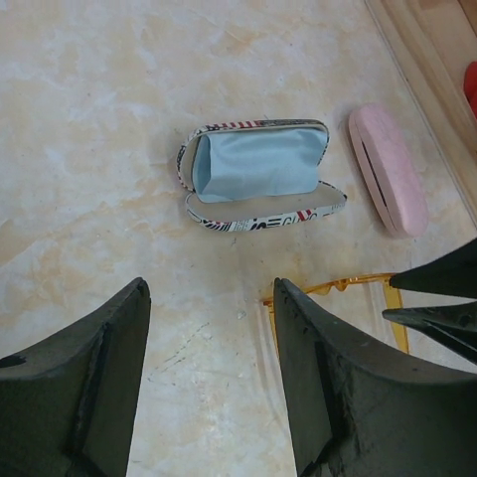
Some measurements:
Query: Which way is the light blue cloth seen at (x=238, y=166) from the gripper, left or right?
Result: right
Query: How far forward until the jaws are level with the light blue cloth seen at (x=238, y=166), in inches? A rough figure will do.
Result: approximately 7 in
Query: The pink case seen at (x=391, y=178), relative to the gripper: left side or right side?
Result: right
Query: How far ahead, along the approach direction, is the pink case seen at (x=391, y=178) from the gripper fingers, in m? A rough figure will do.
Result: approximately 0.24 m
